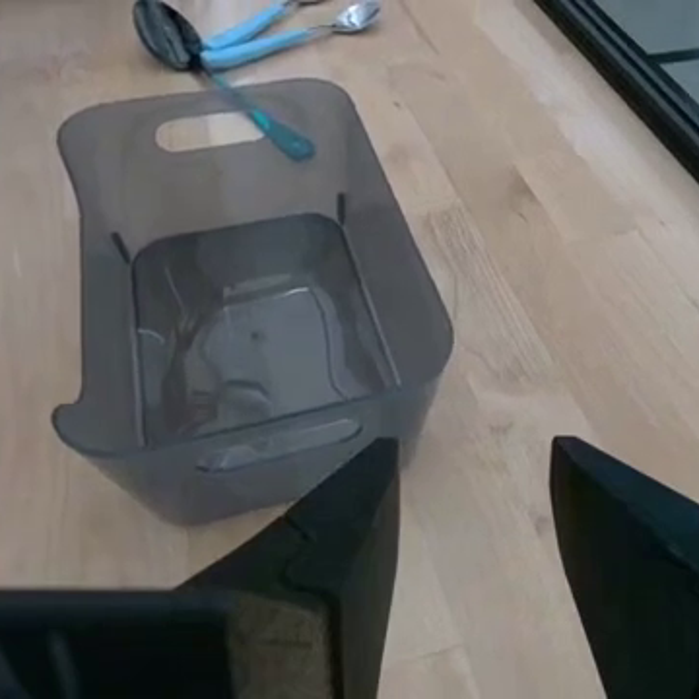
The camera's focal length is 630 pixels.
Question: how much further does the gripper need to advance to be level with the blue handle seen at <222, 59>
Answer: Something like 0.408 m.

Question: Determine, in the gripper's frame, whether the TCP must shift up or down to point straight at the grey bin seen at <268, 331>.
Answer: Go down.

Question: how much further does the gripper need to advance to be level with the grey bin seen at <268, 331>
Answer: Something like 0.213 m.

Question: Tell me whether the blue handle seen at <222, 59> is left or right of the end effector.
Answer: left

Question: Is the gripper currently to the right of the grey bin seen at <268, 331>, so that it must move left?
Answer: yes

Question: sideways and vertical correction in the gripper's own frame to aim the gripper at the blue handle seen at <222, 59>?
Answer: You'd move 0.152 m left and 0.096 m up.

